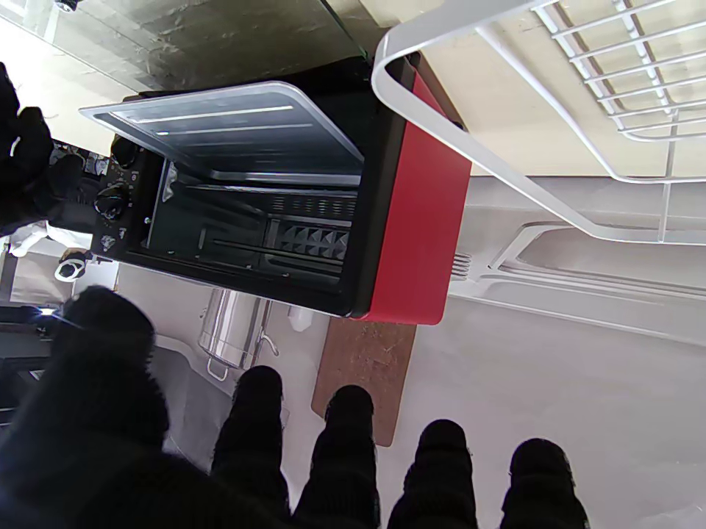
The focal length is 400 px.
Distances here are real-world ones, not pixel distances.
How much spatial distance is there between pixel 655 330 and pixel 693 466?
13.4cm

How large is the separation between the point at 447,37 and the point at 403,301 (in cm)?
20.8

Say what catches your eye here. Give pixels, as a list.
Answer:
- tray (245, 132)

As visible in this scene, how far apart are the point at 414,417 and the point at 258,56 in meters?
0.47

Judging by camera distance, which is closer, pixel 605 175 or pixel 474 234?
pixel 605 175

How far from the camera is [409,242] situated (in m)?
0.29

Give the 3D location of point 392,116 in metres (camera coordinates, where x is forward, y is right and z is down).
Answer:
(0.249, 0.024, -0.091)

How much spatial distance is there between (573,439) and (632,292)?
0.574 ft

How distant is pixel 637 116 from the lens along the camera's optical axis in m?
0.30

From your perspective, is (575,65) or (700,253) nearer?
(575,65)

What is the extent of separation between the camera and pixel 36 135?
28.5 cm

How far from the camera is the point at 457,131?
17.6 cm

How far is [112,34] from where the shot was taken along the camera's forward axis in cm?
34.8

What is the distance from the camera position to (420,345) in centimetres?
56.8

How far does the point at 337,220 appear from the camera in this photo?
457 mm

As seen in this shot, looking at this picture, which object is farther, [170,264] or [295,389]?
[295,389]

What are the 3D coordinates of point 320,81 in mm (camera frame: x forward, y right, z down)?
(292, -24, -131)

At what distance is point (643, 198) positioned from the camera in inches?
16.78
